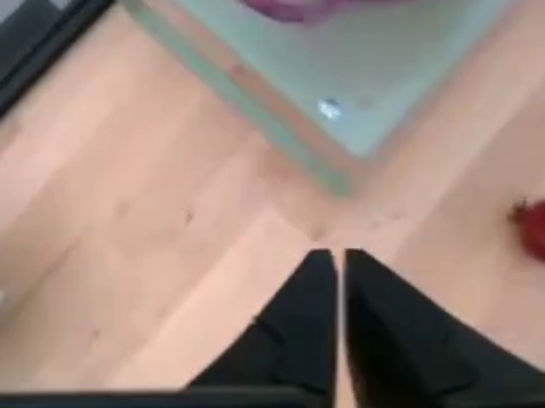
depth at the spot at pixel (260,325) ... 7.6 centimetres.
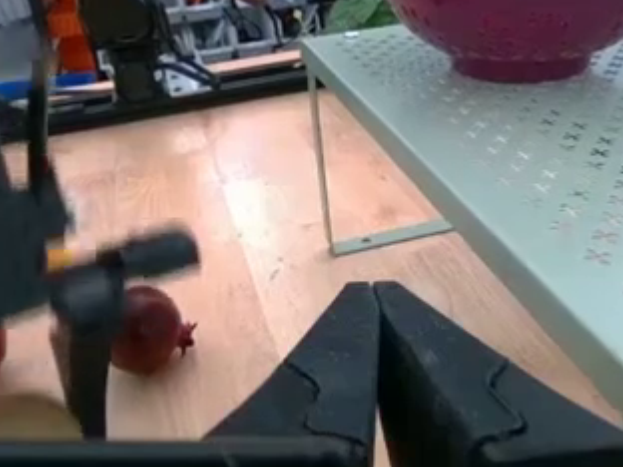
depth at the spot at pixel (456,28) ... 26.5 centimetres.
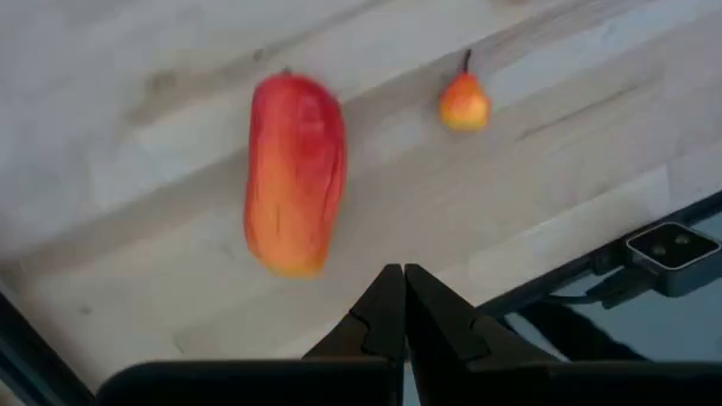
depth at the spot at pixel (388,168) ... 26.2 centimetres.
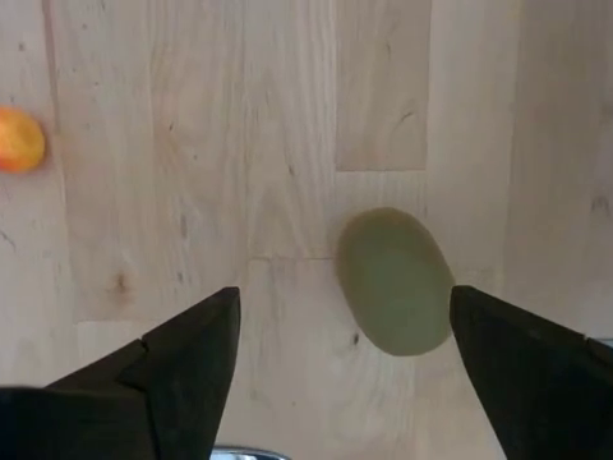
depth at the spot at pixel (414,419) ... 23.6 centimetres.
